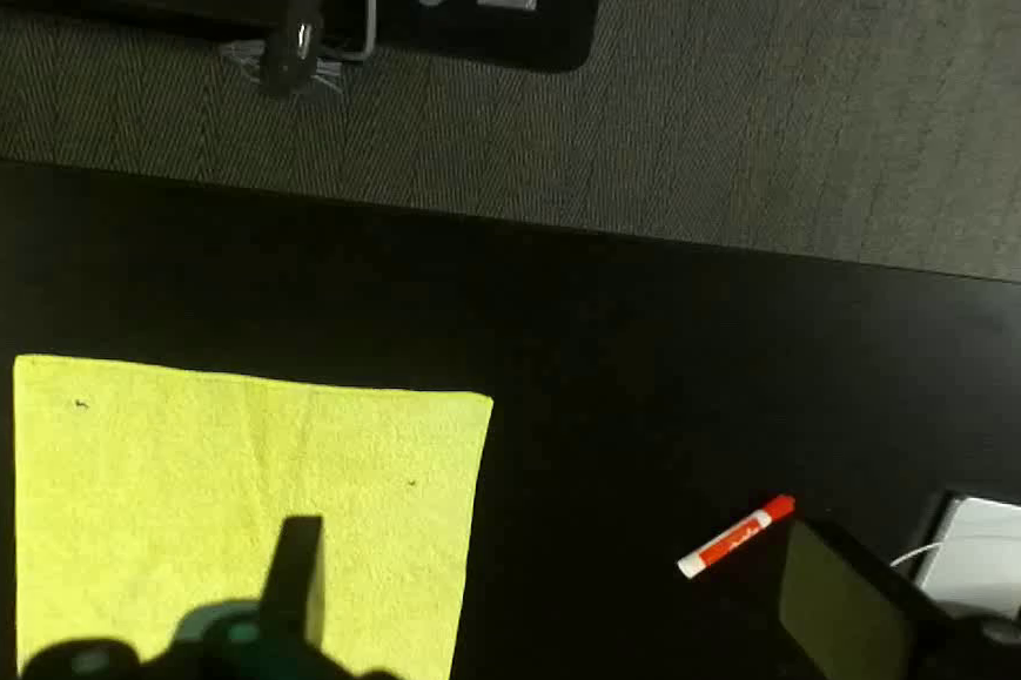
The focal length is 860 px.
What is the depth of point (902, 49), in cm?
146.7
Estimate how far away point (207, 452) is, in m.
0.66
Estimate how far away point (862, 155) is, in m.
1.52
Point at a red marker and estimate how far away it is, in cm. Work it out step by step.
Location: (736, 537)
Edge pixels: (681, 571), (794, 499)
Apparent span = √((794 - 681)² + (571 - 499)²) = 134 px
Real span ≈ 12.3 cm
Depth = focal length × real span / apparent span = 860 × 12.3 / 134 = 78.9 cm
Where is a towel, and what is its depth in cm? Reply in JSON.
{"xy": [167, 495], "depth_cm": 66.6}
